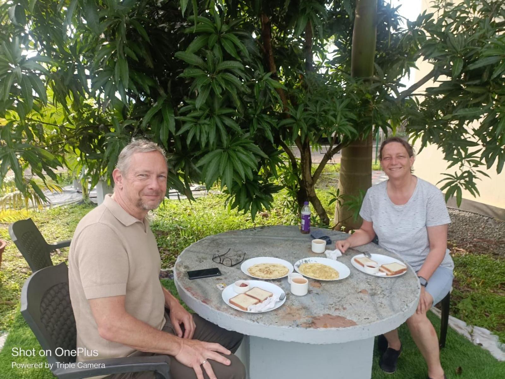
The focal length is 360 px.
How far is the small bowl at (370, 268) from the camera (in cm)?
193.2
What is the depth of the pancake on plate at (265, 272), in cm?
192.8
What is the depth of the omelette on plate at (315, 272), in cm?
190.3
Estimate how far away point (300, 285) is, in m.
1.69
